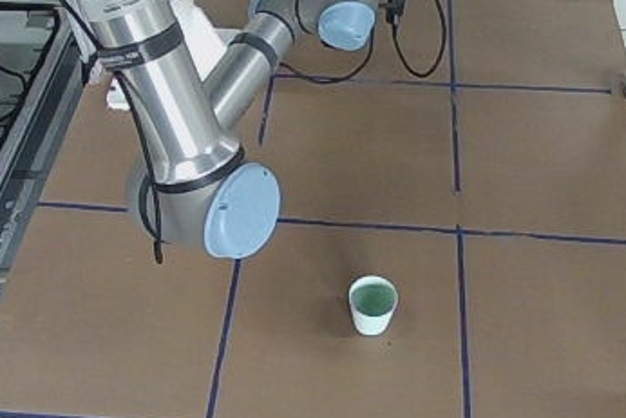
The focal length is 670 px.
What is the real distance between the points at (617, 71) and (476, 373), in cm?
82.0
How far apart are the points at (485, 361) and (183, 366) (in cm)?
49.2
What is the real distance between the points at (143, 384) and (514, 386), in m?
0.59
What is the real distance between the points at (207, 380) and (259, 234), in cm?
35.8
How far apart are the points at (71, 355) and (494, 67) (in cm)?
106.0
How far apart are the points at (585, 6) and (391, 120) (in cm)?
63.0
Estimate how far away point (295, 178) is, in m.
1.31
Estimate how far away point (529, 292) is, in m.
1.16
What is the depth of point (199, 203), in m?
0.77
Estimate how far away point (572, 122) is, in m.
1.40
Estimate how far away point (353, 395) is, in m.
1.05
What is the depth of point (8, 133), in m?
2.35
